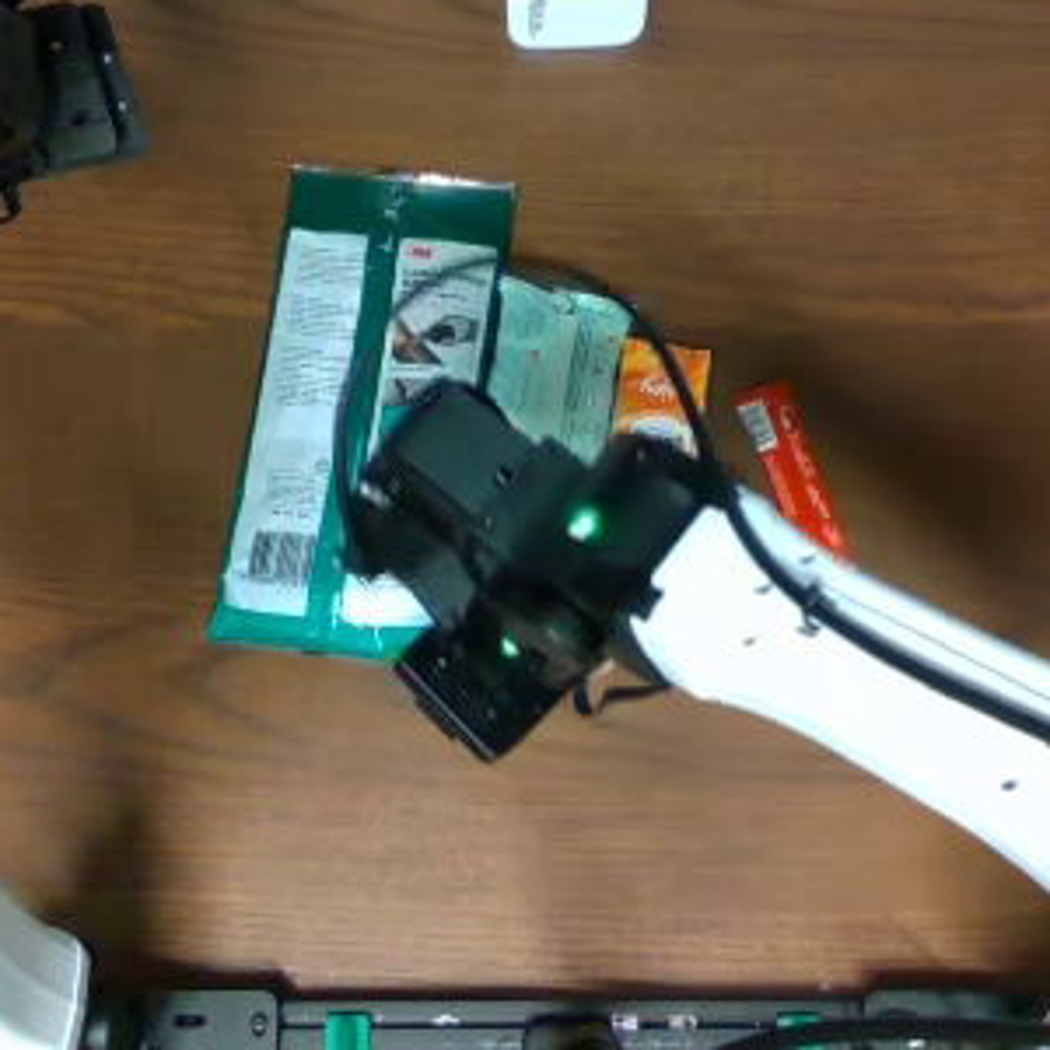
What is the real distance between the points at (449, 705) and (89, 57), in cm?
31.9
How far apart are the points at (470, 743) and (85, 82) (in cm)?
32.9
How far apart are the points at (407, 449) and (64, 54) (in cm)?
23.1
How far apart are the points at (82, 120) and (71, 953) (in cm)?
35.5
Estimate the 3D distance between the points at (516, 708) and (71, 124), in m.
0.319
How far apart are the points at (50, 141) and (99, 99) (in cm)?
2.7
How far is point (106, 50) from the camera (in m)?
0.705
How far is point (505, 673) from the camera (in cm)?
69.4
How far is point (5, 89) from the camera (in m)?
0.526
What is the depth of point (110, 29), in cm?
70.5
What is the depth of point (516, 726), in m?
0.708
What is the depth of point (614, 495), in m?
0.569
